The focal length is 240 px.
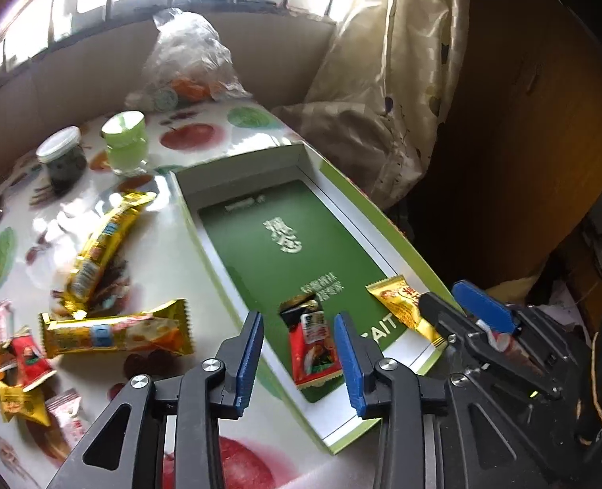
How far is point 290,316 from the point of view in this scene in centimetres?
14.9

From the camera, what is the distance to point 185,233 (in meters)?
0.199

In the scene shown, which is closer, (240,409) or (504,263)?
(240,409)

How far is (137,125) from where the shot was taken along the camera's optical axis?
0.204 m

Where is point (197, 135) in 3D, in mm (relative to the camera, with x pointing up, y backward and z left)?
(158, -304, 147)

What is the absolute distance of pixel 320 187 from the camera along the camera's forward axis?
259 millimetres

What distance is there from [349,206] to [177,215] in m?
0.167

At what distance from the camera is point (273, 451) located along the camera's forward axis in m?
0.112

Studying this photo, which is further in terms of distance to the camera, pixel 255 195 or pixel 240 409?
pixel 255 195

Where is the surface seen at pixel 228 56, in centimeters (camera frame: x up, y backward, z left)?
(31.6, -30.5, 11.8)

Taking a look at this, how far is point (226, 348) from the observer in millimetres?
86

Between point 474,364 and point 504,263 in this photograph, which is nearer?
point 474,364

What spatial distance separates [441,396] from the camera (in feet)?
0.199

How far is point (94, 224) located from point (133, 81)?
39.2 cm

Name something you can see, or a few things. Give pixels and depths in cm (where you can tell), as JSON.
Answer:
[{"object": "gold snack wrappers", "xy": [99, 248], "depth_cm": 14.8}, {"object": "glossy worktop", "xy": [60, 224]}]

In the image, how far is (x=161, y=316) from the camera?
0.430ft

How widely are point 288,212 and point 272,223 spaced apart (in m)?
0.021

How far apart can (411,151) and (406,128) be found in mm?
61
